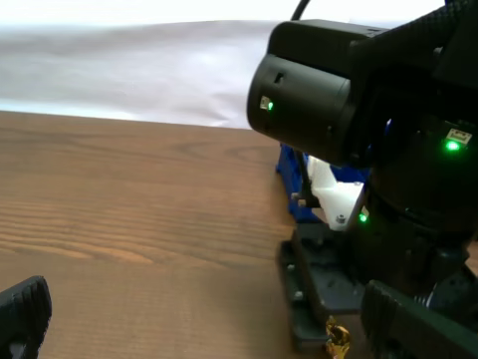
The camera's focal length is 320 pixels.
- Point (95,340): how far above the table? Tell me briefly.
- Measured up from the table, point (95,340) is at 0.0 cm.
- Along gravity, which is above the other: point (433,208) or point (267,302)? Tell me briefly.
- The one that's higher is point (433,208).
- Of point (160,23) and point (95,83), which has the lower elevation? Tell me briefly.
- The one that's lower is point (95,83).
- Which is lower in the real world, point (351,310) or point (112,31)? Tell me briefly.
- Of point (351,310) and point (112,31), point (351,310) is lower.
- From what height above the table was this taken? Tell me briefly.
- The camera is 24.7 cm above the table.
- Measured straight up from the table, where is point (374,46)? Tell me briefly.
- Measured up from the table, point (374,46) is at 22.6 cm.
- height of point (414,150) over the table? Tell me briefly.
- Point (414,150) is 18.7 cm above the table.
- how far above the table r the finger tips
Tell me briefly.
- The fingertips are 16.5 cm off the table.
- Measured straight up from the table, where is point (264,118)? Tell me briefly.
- Measured up from the table, point (264,118) is at 18.3 cm.
